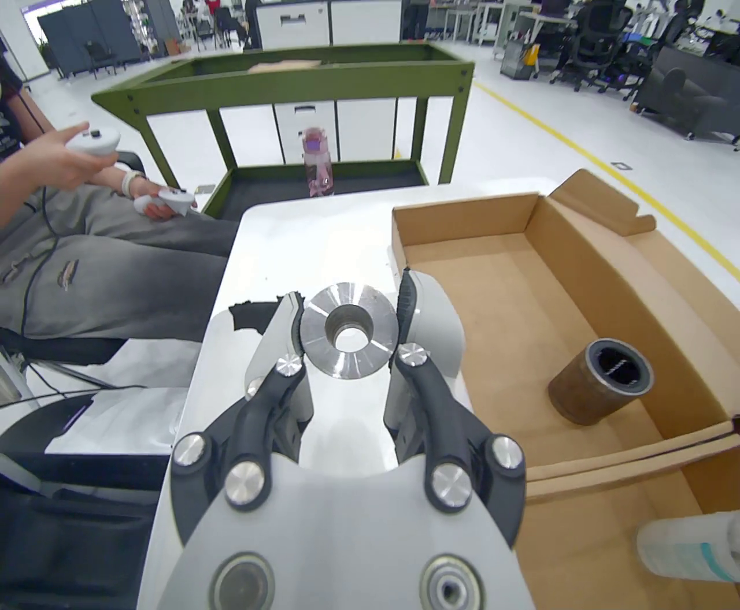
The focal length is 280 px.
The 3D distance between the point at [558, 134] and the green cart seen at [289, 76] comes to 265.2 cm.
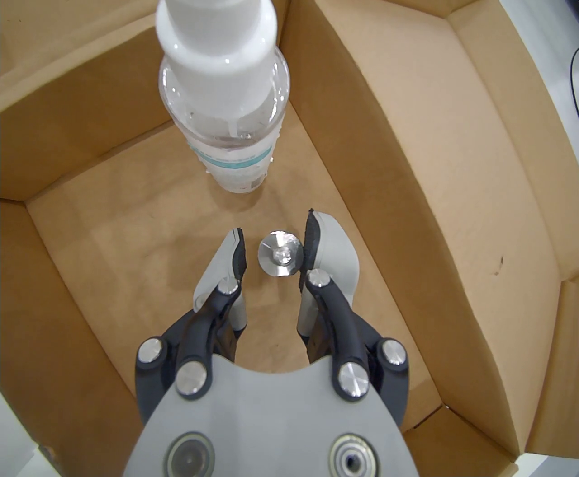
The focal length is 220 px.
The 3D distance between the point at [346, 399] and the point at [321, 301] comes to 3.3 cm.
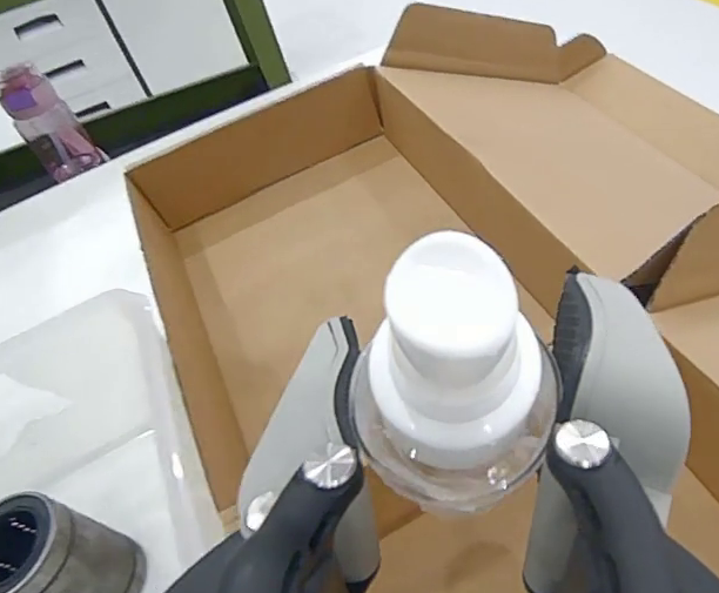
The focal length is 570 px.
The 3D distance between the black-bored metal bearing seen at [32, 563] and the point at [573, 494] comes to 26.9 cm.
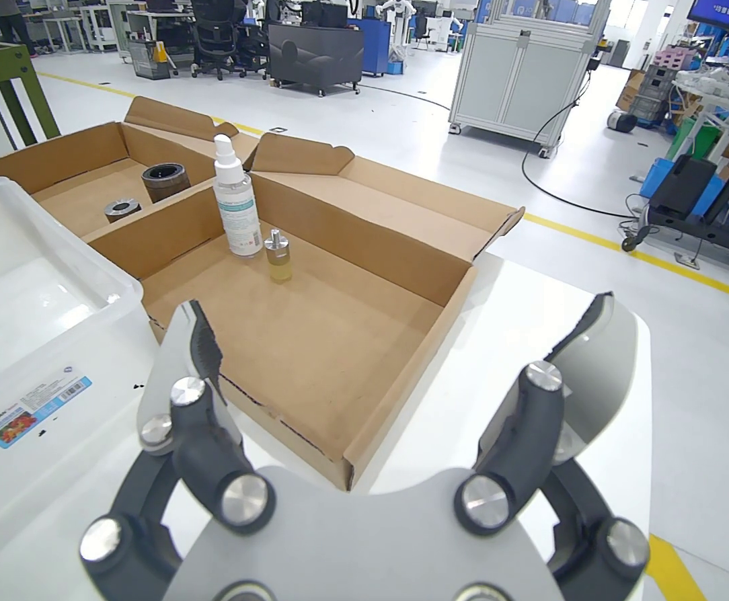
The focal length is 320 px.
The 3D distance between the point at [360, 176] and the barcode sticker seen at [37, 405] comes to 51.6 cm.
